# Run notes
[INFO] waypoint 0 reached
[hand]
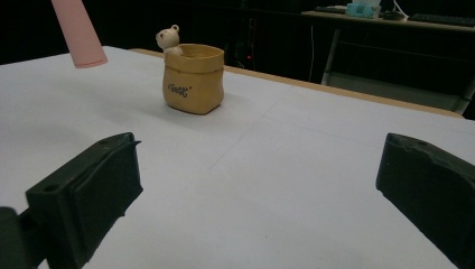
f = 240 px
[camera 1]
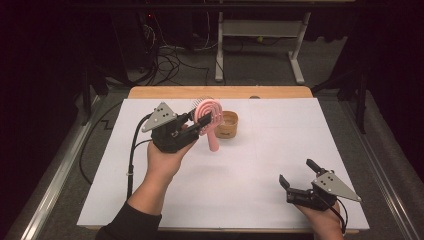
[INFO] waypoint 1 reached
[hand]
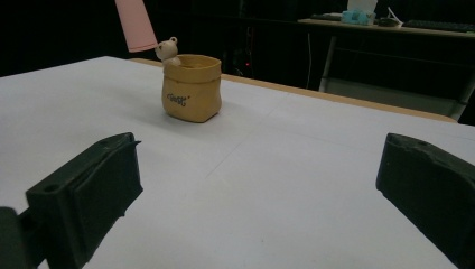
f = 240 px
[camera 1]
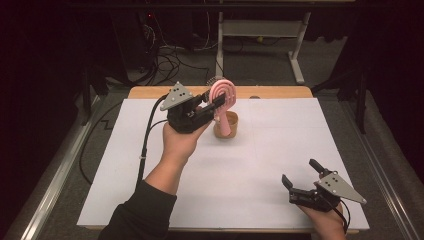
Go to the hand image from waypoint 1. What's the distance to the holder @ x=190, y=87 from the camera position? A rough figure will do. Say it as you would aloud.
twelve inches
